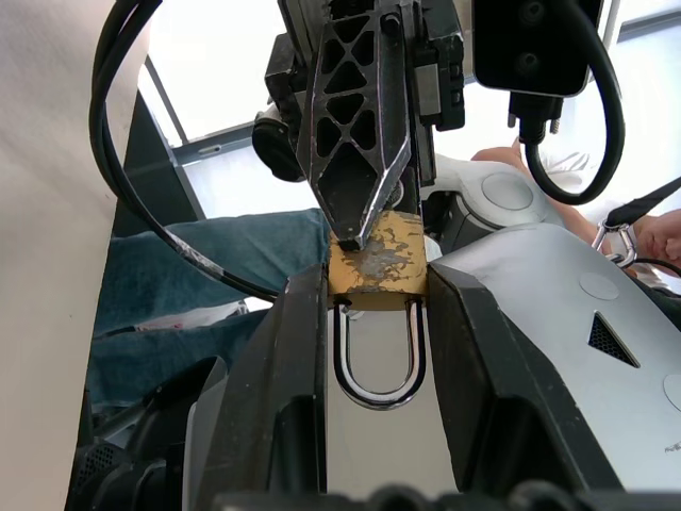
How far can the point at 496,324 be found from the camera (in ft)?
0.233

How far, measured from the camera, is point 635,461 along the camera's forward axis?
0.542 ft

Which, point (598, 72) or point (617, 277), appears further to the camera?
point (617, 277)

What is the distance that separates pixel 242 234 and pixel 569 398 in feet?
2.510

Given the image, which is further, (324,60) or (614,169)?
(614,169)

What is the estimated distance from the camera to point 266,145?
0.201 metres

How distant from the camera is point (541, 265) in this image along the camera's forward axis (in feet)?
0.759

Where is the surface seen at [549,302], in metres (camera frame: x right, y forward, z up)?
(0.107, 0.213, -0.024)

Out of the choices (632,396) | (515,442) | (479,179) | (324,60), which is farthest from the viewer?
(479,179)

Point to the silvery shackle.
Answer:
(377, 368)

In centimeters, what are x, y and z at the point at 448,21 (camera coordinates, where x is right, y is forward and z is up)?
(3.2, 12.3, 6.9)

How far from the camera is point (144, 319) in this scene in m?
0.822

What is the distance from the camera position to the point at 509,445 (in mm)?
63

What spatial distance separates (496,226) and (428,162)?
0.148m

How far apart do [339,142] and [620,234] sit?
272mm

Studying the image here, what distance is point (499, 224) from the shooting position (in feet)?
0.938

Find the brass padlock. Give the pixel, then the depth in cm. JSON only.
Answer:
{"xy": [377, 266], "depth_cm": 9.3}

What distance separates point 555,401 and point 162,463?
0.286 m

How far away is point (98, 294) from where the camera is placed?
0.233 m
